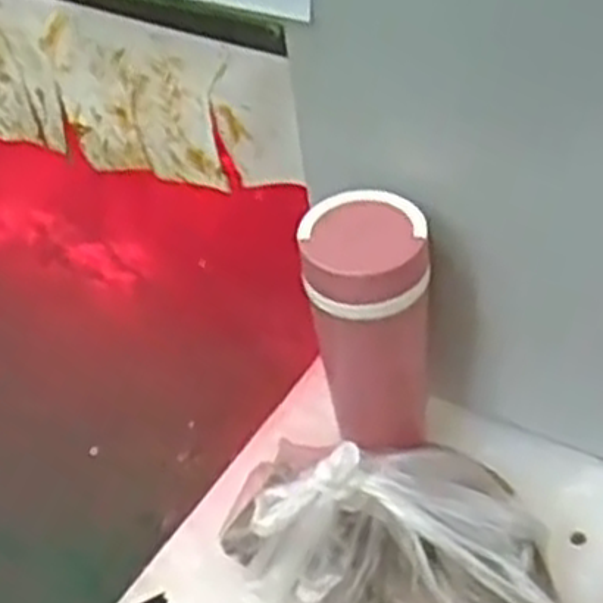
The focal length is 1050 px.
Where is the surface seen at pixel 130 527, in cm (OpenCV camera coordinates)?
(-11.1, 14.7, 68.5)

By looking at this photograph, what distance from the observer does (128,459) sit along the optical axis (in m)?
0.735

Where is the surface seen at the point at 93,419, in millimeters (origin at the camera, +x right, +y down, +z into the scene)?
(-150, 86, 768)

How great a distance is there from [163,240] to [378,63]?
16.00 inches

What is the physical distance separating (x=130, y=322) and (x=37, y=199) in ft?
0.647

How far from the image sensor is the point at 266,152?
0.653 meters

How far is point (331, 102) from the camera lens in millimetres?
573

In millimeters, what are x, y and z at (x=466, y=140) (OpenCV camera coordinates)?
(87, -85, 547)

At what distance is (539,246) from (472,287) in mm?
60

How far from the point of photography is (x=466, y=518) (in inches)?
20.27

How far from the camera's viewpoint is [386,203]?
55.8cm

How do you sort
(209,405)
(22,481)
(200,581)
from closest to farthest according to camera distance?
(200,581) → (22,481) → (209,405)

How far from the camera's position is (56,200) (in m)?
0.959

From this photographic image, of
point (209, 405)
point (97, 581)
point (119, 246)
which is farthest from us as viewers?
point (119, 246)

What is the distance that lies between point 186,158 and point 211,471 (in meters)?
0.213

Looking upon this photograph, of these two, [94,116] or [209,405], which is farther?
[209,405]

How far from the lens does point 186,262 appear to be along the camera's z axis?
2.920 ft

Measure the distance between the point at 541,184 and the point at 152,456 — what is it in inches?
13.25

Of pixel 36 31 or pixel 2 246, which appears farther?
pixel 2 246

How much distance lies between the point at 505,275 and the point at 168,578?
26.9cm

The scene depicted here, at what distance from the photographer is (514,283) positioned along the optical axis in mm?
639

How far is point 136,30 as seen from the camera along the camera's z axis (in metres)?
0.641

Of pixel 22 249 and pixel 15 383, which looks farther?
pixel 22 249
